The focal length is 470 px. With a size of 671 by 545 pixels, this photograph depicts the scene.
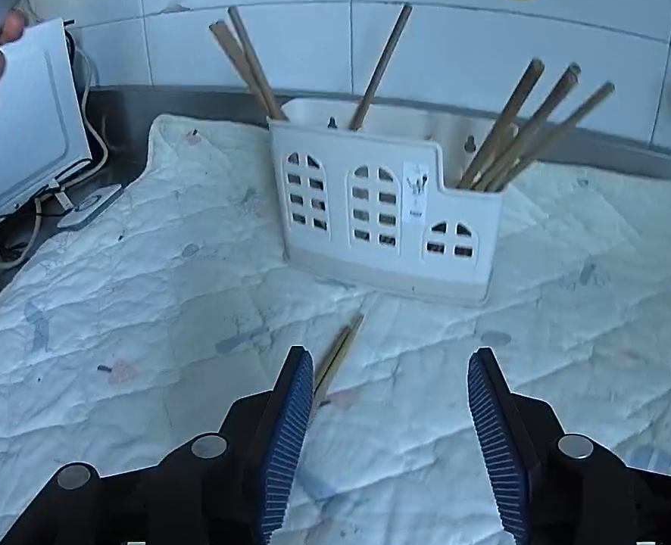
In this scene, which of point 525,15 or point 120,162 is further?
point 120,162

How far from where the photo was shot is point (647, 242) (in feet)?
1.304

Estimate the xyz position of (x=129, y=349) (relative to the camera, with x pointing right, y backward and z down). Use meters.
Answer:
(-0.173, -0.359, 0.065)

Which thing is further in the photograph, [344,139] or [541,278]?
[541,278]

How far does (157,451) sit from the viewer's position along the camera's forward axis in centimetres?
28.5

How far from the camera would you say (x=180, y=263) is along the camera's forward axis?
17.76 inches

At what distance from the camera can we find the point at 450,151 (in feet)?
1.200

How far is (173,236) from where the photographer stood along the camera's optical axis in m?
0.489

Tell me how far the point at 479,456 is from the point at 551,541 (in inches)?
8.73

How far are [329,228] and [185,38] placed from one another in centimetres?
37.6

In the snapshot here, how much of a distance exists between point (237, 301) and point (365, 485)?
0.662 ft

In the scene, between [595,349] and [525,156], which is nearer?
[525,156]

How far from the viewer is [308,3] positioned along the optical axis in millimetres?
455

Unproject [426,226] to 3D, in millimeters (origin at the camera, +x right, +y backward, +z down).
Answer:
(70, -351, -35)

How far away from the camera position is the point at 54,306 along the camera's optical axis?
0.404 meters

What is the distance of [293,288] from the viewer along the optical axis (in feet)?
1.346

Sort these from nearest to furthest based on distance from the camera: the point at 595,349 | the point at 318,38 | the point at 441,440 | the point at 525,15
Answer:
the point at 441,440, the point at 595,349, the point at 525,15, the point at 318,38

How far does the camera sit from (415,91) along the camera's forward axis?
18.38 inches

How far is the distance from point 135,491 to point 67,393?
1.021 ft

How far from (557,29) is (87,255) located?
54.1 cm

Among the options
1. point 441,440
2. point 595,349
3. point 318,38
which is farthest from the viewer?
point 318,38

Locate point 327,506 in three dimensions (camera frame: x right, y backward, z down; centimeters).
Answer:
(-0.8, -25.2, 13.8)

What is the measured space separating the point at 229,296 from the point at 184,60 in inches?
14.59
